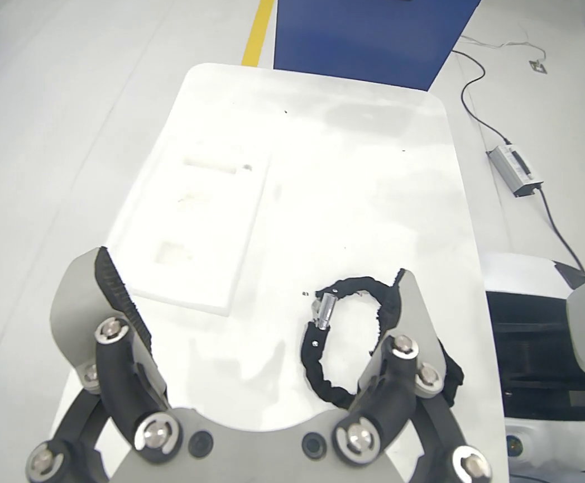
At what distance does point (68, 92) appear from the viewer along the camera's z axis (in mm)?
1344

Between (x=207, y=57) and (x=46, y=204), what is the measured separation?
48.70 inches

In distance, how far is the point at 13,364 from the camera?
2.518 ft

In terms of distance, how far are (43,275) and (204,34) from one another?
171.2cm

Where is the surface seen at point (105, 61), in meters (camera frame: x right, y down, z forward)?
(-1.120, -1.099, 1.487)

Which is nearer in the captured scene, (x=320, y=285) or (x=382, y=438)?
(x=382, y=438)

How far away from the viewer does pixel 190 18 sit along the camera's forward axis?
1759mm

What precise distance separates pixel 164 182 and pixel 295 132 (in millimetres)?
282

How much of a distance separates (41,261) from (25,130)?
2.637ft

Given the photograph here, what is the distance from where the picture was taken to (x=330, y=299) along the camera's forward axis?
36.6 centimetres

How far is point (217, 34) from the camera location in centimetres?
170.7

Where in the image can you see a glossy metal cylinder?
(326, 309)

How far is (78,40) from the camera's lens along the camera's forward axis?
155.3 centimetres

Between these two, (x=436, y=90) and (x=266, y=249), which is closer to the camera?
(x=266, y=249)

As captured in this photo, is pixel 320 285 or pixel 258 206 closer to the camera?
pixel 320 285

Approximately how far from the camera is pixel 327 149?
0.547m

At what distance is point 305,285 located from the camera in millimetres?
414

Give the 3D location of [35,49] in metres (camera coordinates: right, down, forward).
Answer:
(-1.654, -1.266, 1.483)
